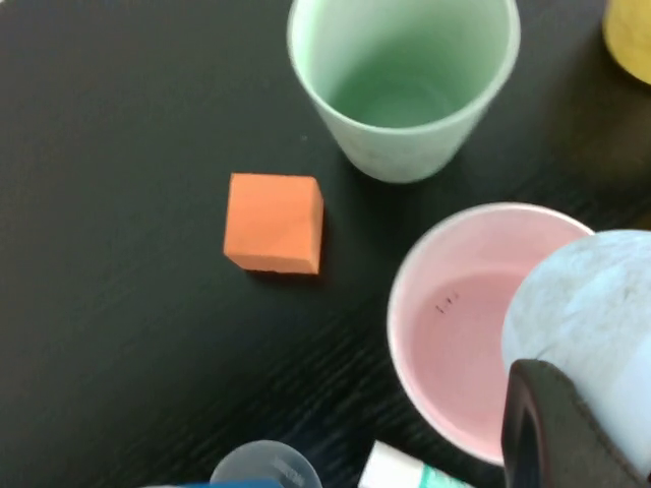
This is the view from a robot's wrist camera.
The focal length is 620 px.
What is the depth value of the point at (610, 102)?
around 30.1 centimetres
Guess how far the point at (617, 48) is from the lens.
around 29.2 centimetres
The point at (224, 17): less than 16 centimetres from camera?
nope
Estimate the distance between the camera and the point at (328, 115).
around 21.6 centimetres
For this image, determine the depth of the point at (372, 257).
around 29.2 centimetres
